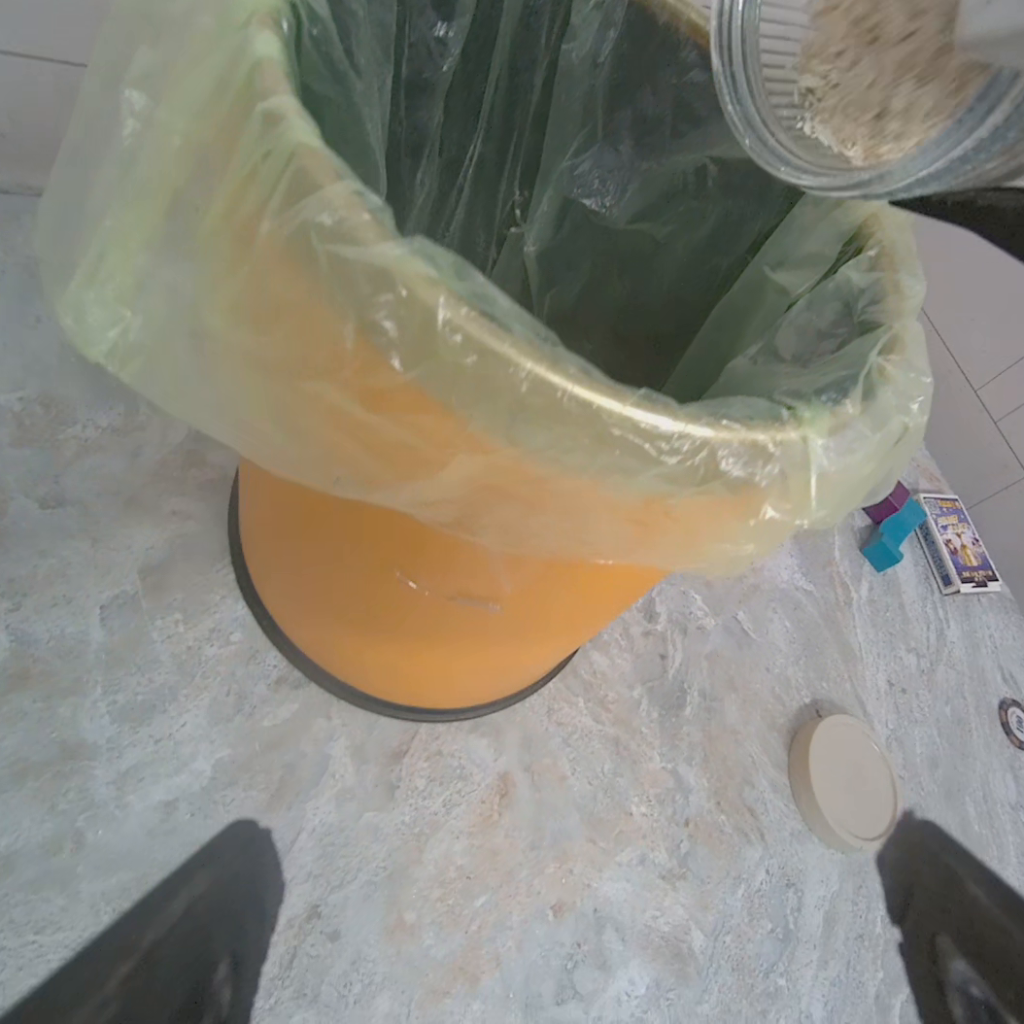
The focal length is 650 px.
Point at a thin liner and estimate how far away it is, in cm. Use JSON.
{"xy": [163, 190], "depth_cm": 16.0}
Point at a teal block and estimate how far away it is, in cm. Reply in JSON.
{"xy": [892, 535], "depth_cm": 56.6}
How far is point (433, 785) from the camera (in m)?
0.337
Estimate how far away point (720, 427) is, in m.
0.157
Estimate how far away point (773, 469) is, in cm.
16.4
